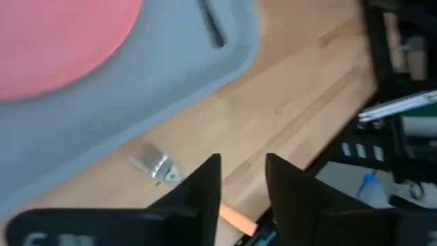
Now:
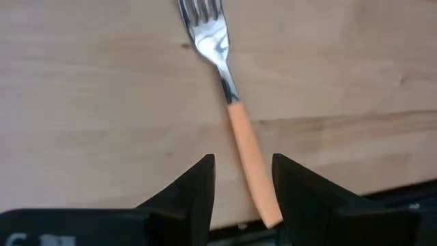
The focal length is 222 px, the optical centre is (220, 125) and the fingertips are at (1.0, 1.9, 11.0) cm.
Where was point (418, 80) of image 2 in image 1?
[284, 105]
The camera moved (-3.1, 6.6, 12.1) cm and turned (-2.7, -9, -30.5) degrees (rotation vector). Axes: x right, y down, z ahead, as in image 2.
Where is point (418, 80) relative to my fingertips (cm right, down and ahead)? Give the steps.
Same point in image 1: (284, 105)
Lens distortion: small
Corrected for the turn = (284, 105) rotated by (2.7, 9, 30.5) degrees = (327, 140)
Parallax in x = 327 - 418 = -91 px
Pixels from centre = 327 - 220 = 107 px
Depth = (focal length × move right - pixels from centre × move ahead) / parallax = (222 × (-3.1) - 107 × 12.1) / (-91) = (-688.2 - 1294.7) / (-91) = -1982.9 / (-91) = 21.8 cm
Right of the camera ≈ 19.8 cm
Down from the camera ≈ -4.5 cm
From the fingertips = (right, down, depth) - fingertips = (19.8, -4.5, 21.8) - (1.0, 1.9, 11.0) = (18.8, -6.4, 10.8) cm
Between the fingers? no
